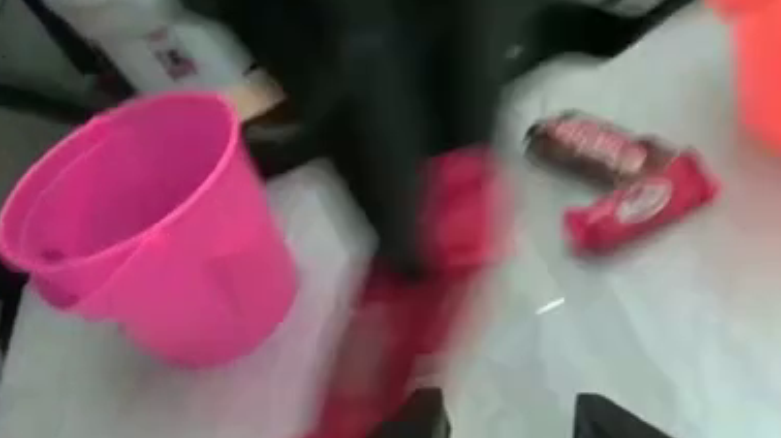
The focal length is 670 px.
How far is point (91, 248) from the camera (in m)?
0.419
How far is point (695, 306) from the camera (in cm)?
35.2
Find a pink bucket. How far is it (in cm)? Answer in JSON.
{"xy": [110, 207], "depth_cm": 42.6}
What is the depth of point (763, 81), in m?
0.369
